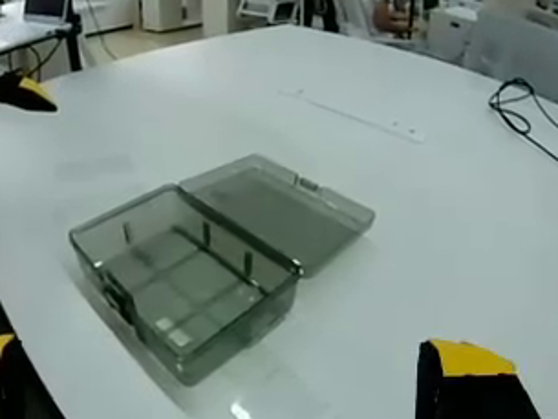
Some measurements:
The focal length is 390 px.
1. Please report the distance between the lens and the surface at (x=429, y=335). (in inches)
about 11.5 in
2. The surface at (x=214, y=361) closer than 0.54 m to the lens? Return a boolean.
true
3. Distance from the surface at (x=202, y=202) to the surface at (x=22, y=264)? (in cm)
about 18.8 cm
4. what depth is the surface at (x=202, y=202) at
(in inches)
about 13.7 in
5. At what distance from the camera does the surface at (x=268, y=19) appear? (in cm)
about 333.8 cm
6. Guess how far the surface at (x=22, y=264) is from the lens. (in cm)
about 31.0 cm
